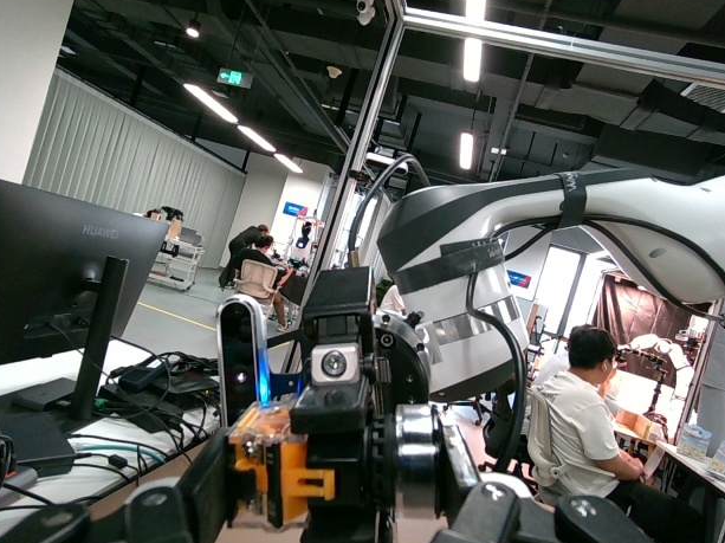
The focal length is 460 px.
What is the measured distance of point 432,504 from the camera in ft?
0.433

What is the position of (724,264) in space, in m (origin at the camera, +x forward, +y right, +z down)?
(0.377, 0.304, -0.006)

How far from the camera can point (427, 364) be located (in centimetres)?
22.3

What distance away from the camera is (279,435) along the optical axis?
13.5 centimetres

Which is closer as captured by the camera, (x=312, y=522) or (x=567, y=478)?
(x=312, y=522)

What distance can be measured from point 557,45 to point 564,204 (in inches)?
42.73

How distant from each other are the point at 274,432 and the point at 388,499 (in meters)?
0.039

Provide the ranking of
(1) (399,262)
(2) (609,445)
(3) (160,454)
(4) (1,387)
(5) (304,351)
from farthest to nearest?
(2) (609,445) > (4) (1,387) > (3) (160,454) > (1) (399,262) > (5) (304,351)

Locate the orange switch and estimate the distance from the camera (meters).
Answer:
(279, 469), 0.131 meters

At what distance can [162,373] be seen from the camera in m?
1.117

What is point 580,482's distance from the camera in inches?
83.44

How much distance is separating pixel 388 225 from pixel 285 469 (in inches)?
11.72

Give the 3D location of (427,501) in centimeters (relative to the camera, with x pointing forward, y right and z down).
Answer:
(13.2, 1.9, 6.7)

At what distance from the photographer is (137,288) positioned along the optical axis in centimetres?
111.4

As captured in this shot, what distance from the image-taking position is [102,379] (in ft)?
3.669

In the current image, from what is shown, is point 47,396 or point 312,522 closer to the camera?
point 312,522

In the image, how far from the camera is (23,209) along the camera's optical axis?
0.742m

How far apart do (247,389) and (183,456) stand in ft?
2.789
